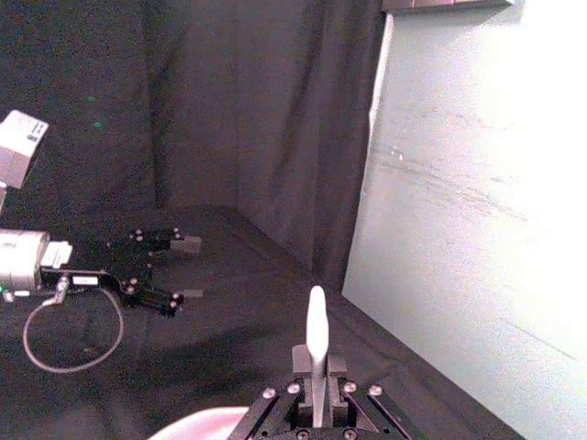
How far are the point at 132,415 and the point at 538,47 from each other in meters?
0.761

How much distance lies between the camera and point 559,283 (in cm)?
60.0

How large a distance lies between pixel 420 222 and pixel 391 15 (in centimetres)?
46.0

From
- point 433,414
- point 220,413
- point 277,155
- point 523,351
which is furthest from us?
point 277,155

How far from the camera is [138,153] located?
782 mm

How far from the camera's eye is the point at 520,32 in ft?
1.962

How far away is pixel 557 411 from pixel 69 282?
78.3 cm

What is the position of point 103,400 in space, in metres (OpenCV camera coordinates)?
(-0.187, 0.177, 0.352)

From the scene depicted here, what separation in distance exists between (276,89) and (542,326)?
709 mm

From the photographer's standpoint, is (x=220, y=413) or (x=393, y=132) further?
(x=393, y=132)

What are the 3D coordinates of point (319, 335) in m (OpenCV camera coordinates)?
(0.011, 0.047, 0.146)

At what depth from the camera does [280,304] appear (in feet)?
1.786

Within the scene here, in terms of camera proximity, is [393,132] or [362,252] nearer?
[393,132]

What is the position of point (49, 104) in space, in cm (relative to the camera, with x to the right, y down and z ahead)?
(-45.6, -21.9, 67.1)

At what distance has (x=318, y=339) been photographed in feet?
0.475

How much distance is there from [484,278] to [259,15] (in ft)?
2.307

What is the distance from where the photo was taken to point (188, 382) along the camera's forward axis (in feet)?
1.270

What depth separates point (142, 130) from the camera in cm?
76.3

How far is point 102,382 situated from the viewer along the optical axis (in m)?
0.370

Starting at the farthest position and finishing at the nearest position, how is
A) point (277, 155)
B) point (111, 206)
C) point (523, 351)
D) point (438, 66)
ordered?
point (277, 155) → point (111, 206) → point (438, 66) → point (523, 351)

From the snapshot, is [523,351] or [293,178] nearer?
[523,351]

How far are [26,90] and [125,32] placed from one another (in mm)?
206

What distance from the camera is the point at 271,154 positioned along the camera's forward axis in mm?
889
